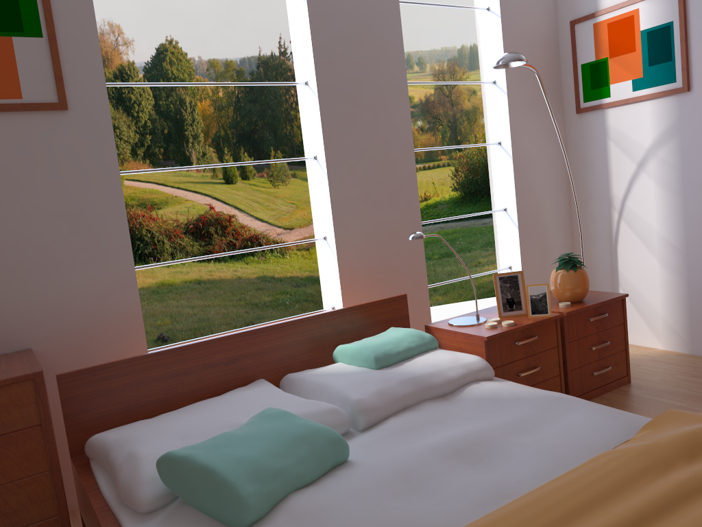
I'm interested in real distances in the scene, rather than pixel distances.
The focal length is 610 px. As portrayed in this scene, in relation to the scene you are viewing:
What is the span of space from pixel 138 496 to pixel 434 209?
4072 mm

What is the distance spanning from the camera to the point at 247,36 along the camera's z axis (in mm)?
4657

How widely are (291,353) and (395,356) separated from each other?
0.44 metres

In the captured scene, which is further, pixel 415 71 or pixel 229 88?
pixel 415 71

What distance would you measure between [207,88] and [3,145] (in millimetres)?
2636

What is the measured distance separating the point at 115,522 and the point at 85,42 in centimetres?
164

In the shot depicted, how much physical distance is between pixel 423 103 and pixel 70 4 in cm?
341

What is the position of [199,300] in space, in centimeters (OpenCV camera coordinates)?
(-114, 28, 460)

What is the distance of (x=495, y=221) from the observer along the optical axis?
356 cm

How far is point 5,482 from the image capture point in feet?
5.77

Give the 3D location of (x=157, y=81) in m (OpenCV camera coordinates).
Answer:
(-1.39, -1.31, 4.37)

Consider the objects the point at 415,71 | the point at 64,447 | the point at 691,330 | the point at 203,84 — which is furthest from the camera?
the point at 415,71

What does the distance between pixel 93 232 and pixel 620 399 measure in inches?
90.1

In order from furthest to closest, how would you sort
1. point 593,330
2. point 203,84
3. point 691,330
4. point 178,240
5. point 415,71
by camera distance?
point 415,71 → point 178,240 → point 691,330 → point 593,330 → point 203,84

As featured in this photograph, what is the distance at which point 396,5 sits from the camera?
2.92m

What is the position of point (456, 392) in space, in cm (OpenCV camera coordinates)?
(36, 44, 209)

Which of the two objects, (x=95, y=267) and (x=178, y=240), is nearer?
(x=95, y=267)

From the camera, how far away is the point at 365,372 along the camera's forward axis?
214 centimetres

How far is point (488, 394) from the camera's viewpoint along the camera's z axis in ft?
6.64

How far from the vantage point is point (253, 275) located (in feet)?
15.7

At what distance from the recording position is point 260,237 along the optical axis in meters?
4.79

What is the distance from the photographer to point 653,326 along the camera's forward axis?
3.32 metres

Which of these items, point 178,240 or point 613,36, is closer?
point 613,36
